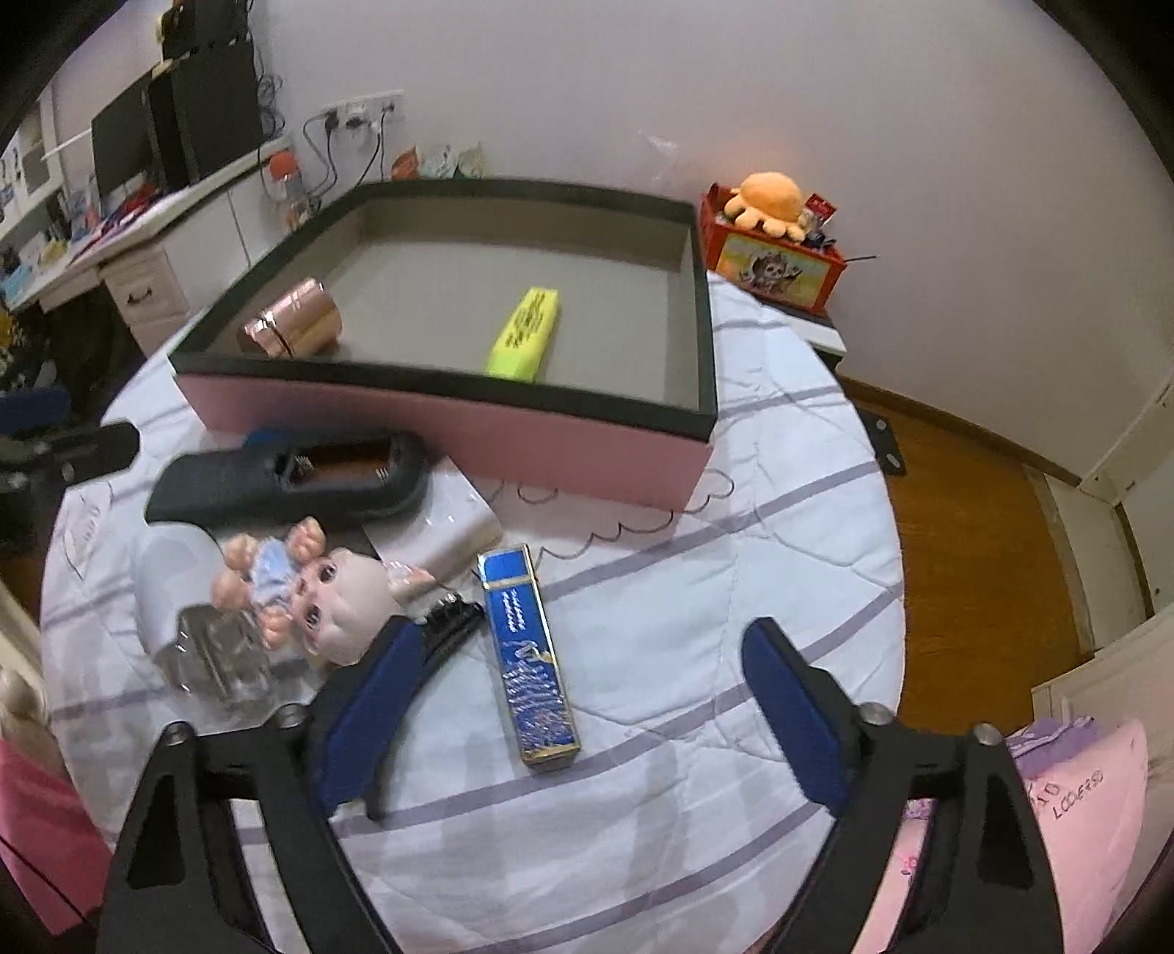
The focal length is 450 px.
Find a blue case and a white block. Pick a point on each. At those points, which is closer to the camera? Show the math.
Blue case: pixel (530, 661), depth ≈ 14.8 cm
White block: pixel (448, 529), depth ≈ 16.9 cm
Depths: 14.8 < 16.9
Closer: blue case
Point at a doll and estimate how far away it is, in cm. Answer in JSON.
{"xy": [323, 588], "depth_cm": 13.3}
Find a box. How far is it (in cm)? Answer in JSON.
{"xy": [441, 426], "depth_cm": 18.0}
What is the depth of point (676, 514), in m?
0.201
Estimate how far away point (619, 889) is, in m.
0.113
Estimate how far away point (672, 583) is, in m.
0.182
